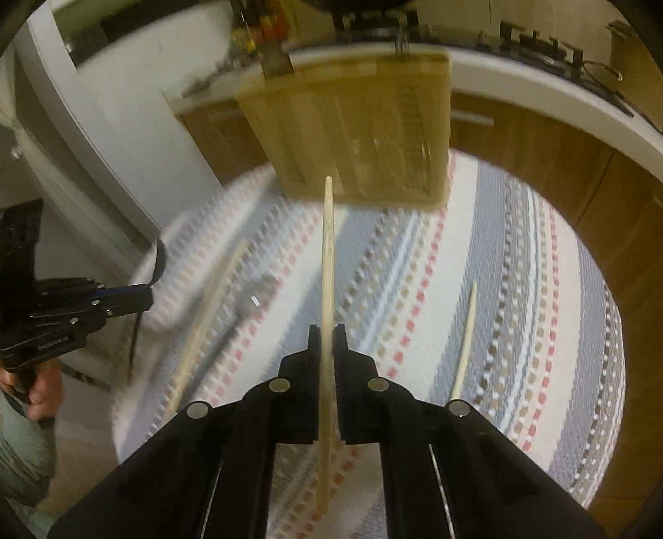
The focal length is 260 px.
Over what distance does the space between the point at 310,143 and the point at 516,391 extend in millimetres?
267

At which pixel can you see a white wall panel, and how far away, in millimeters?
(129, 122), 438 millimeters

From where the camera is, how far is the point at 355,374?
8.5 centimetres

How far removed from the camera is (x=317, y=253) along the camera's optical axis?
25.1 centimetres

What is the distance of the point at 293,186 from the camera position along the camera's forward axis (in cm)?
27.9

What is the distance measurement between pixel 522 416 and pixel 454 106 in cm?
39.7

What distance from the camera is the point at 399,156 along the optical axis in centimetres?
20.1

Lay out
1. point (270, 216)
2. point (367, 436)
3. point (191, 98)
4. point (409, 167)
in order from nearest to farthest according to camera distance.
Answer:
point (367, 436), point (409, 167), point (270, 216), point (191, 98)

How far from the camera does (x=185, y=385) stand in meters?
0.208

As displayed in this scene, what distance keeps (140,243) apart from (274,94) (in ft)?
3.233

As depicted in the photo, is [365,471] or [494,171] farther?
[494,171]

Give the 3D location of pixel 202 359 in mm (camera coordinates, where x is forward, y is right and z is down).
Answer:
(220, -124, 86)

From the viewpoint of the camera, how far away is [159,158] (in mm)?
566

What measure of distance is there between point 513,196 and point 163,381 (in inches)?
16.61

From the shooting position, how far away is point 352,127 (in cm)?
18.8

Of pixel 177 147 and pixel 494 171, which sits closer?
pixel 494 171

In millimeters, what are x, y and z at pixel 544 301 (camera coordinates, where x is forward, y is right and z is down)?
(167, 182, 27)

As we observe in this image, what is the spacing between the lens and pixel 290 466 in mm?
155
